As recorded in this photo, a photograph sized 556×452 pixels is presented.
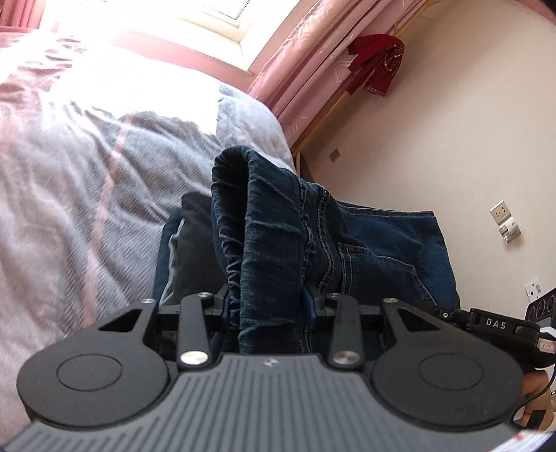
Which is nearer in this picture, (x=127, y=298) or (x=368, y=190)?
(x=127, y=298)

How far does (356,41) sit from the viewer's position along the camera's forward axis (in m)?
1.19

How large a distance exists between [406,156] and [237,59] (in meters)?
1.23

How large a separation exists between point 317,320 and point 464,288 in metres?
1.23

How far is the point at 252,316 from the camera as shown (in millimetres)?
108

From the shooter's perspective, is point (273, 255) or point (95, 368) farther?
point (273, 255)

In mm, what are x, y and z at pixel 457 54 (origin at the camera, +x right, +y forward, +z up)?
(1083, 964, 967)

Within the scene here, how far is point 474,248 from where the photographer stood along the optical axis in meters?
0.91

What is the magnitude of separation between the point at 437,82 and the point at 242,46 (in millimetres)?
1459

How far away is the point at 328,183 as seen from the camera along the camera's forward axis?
1.85 m

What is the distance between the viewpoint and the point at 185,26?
141.5 centimetres

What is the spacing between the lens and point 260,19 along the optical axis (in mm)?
1557

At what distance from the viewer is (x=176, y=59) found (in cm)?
121.6

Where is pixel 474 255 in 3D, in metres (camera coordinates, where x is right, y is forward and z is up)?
(0.927, 0.902, -0.158)

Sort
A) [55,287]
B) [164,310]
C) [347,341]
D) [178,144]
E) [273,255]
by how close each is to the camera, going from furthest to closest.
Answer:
[178,144] → [55,287] → [273,255] → [164,310] → [347,341]

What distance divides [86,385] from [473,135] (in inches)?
57.50

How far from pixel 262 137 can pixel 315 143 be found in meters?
1.33

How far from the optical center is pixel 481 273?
85.9 centimetres

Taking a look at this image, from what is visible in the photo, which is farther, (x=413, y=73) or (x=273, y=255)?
(x=413, y=73)

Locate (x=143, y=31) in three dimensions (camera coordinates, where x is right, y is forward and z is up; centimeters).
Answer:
(-72.1, 103.9, 107.5)

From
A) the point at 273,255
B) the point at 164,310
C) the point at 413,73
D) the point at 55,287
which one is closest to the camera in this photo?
the point at 164,310

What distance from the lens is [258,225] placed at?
12.1 cm

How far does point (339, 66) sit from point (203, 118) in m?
1.06
